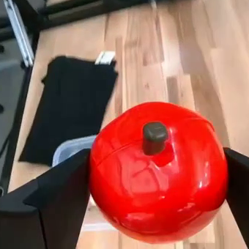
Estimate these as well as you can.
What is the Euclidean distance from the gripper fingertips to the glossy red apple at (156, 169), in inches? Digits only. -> 1.1
